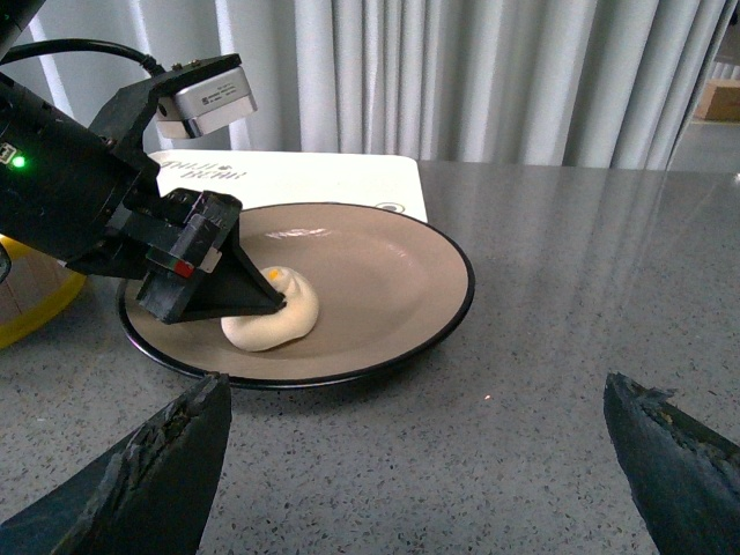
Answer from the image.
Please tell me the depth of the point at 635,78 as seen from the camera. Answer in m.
approx. 0.629 metres
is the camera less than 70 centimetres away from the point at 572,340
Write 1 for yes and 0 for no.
1
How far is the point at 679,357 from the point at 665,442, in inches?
approx. 10.8 inches
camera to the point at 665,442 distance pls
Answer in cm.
approx. 8.0 centimetres
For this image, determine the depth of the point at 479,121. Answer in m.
approx. 0.680 metres
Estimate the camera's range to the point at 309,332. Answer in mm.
approx. 309 millimetres
